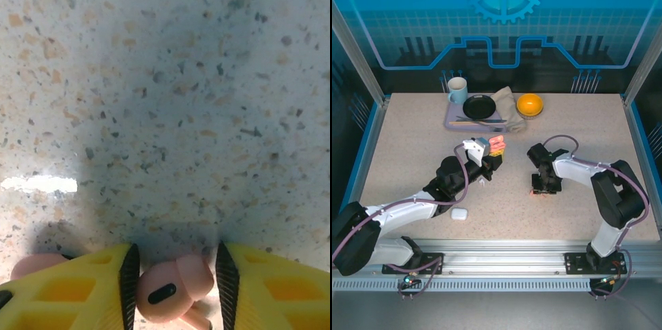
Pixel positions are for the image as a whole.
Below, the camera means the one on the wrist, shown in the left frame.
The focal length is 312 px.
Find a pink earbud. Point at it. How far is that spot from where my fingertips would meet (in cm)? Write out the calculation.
Where the fingertips would meet: pixel (177, 258), depth ≈ 9.3 cm
Pink earbud: pixel (170, 288), depth ≈ 8.4 cm
Ahead = object depth - fingertip depth = 8.4 - 9.3 = -0.9 cm
Right of the fingertips ≈ -0.2 cm
Down from the fingertips ≈ 0.5 cm
Distance = sqrt(ahead^2 + right^2 + down^2) = sqrt((-0.9)^2 + (-0.2)^2 + 0.5^2) = 1.0 cm
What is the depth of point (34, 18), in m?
0.069
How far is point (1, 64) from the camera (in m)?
0.073
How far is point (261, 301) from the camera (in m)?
0.058
